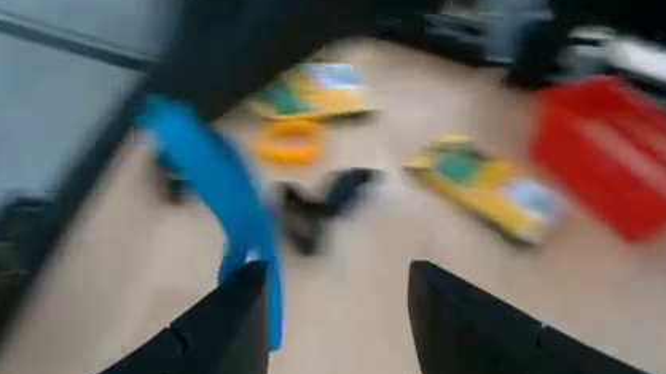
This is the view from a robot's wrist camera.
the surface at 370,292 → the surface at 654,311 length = 22.2 centimetres
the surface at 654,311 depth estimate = 39.6 centimetres
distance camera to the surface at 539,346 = 7.0 centimetres
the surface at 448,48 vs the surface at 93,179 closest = The surface at 93,179
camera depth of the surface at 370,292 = 33.9 centimetres
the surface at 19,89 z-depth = 148.8 centimetres
